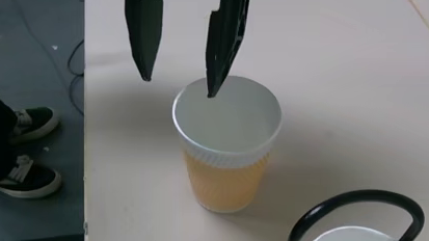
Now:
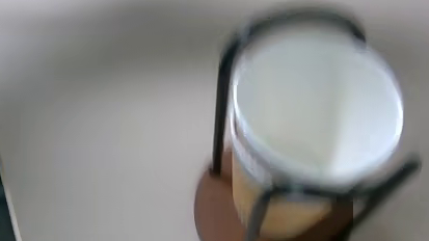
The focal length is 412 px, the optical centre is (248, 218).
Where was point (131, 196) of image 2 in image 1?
out of view
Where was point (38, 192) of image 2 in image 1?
out of view
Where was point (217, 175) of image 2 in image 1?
out of view
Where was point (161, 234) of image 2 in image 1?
out of view
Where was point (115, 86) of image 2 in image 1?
[193, 214]
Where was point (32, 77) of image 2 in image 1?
[125, 198]
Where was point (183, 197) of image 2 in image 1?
out of view
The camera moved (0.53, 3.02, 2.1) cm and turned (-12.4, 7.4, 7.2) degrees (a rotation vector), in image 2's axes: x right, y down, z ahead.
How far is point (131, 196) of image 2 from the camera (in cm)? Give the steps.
Match in image 1: out of view, so can't triangulate
Depth: about 27.3 cm
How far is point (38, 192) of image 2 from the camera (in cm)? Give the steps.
Match in image 1: out of view, so can't triangulate
Depth: about 26.8 cm
